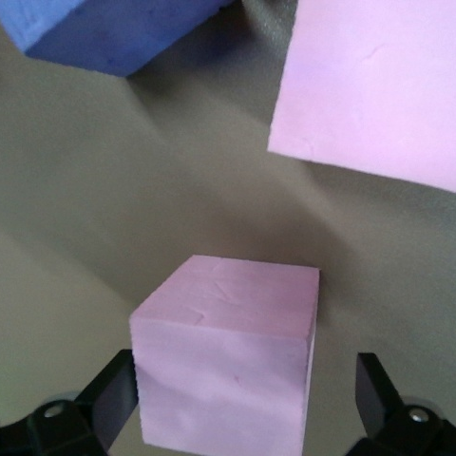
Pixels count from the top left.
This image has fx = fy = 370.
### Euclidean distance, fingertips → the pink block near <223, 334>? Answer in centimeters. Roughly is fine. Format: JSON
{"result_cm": 5}

